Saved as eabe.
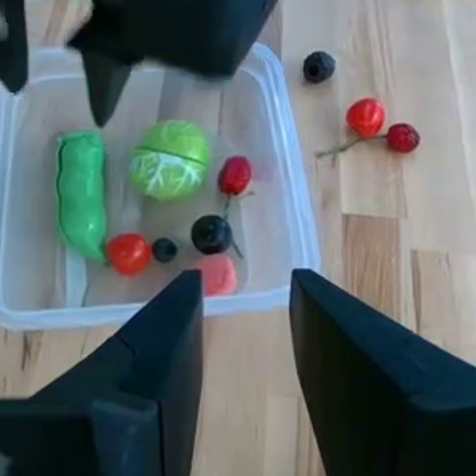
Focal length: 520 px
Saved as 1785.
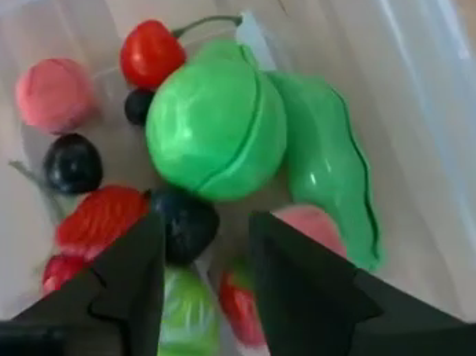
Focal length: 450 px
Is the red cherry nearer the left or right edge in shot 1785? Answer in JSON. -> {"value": "left"}
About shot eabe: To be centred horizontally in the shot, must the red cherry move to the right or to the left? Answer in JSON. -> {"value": "left"}
